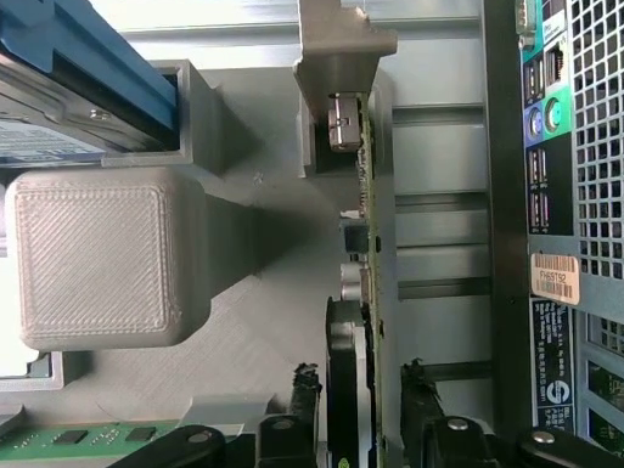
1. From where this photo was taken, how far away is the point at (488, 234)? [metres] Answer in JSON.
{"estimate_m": 0.210}
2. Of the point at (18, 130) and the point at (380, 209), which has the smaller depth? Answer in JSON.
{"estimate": "point at (18, 130)"}
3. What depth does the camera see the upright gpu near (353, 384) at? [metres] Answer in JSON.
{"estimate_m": 0.139}
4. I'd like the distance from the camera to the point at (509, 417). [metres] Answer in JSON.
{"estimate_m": 0.204}
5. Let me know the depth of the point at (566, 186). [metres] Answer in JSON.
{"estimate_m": 0.167}
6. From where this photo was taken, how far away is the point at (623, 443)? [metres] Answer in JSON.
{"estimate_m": 0.172}
